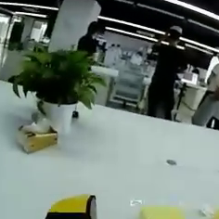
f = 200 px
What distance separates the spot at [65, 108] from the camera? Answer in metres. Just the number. 0.71
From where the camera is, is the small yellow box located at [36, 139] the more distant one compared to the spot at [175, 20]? no
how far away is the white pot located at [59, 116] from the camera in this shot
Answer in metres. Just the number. 0.71
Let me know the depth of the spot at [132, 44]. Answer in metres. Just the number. 6.77
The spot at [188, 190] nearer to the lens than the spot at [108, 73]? yes
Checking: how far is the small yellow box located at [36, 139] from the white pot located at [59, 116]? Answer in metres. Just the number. 0.14
